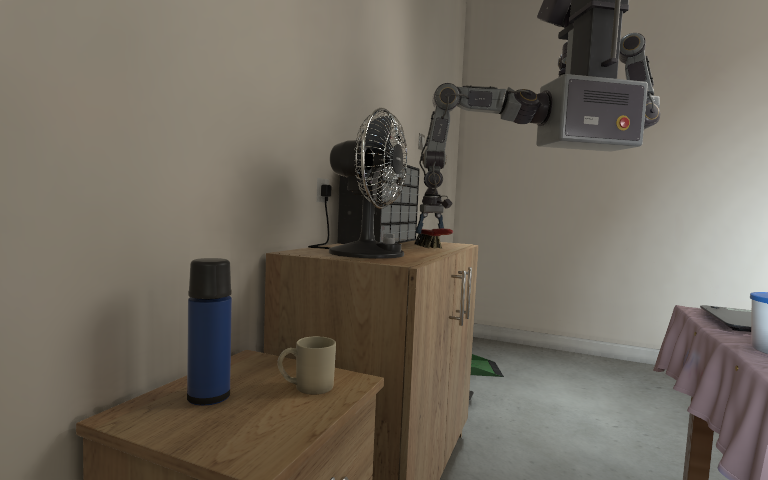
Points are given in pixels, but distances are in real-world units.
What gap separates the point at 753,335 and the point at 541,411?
139.0 centimetres

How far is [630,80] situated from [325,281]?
1165 mm

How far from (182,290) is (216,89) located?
45.2cm

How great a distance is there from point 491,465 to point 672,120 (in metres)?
2.357

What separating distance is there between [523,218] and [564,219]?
0.266 metres

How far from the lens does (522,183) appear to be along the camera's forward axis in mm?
3030

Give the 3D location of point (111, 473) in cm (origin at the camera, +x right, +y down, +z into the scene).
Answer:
(-44.4, 38.0, 70.4)

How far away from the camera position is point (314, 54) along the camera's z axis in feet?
4.368

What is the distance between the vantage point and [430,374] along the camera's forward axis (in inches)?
46.13

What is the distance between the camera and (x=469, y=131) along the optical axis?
3149 mm

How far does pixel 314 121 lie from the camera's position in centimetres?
135.8

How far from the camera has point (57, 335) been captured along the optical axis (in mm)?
697

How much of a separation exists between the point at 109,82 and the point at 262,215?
18.93 inches

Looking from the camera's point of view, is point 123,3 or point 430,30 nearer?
point 123,3

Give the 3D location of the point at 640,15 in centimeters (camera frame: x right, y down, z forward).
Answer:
(160.6, -140.5, 270.8)

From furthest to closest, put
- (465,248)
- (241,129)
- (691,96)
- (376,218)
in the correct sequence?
1. (691,96)
2. (465,248)
3. (376,218)
4. (241,129)

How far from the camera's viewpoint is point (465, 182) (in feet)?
10.435

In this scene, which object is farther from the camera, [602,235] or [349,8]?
[602,235]

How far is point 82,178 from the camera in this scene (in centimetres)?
71.6

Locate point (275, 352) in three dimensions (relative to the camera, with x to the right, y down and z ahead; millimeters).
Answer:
(-289, 300, 1153)

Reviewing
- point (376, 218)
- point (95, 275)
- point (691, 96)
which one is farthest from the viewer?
point (691, 96)

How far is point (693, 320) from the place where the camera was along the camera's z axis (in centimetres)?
103.9

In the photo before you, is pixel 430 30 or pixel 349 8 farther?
pixel 430 30
